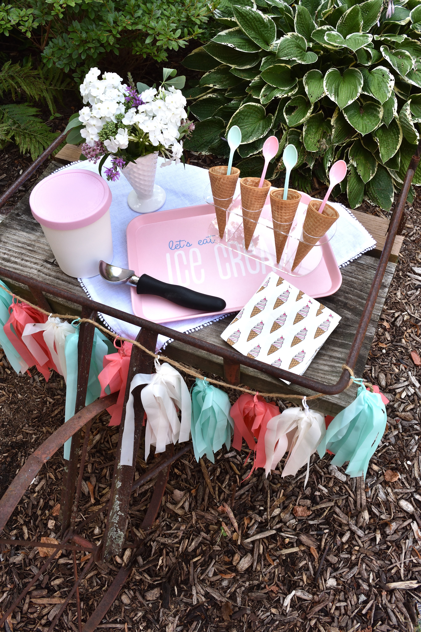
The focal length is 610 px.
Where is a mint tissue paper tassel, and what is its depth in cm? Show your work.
Position in the image: (93, 376)
Edges: (65, 458), (95, 328)
Apparent span = √((95 - 65)² + (458 - 328)²) = 133 px
True span ≈ 21.1 cm
Distance = focal length · true span / apparent span = 610 · 21.1 / 133 = 96.8 cm
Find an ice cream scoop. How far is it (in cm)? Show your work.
Position in the image: (161, 288)
Edges: (98, 266), (224, 308)
Apparent span = √((224 - 98)² + (308 - 266)²) = 133 px
True span ≈ 19.5 cm
Distance = focal length · true span / apparent span = 610 · 19.5 / 133 = 89.4 cm
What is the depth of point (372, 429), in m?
0.826
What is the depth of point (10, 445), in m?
1.334
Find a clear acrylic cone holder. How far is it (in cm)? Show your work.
Position in the image: (267, 236)
Edges: (204, 199), (322, 256)
Apparent span = √((322 - 204)² + (256 - 199)²) = 131 px
True span ≈ 20.6 cm
Distance = focal length · true span / apparent span = 610 · 20.6 / 131 = 95.9 cm
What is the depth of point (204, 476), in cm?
129.3
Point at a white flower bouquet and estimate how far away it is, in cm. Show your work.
Position in the image: (129, 120)
Edges: (67, 125), (186, 115)
Apparent span = √((186 - 67)² + (125 - 115)²) = 119 px
True span ≈ 16.9 cm
Distance = focal length · true span / apparent span = 610 · 16.9 / 119 = 86.6 cm
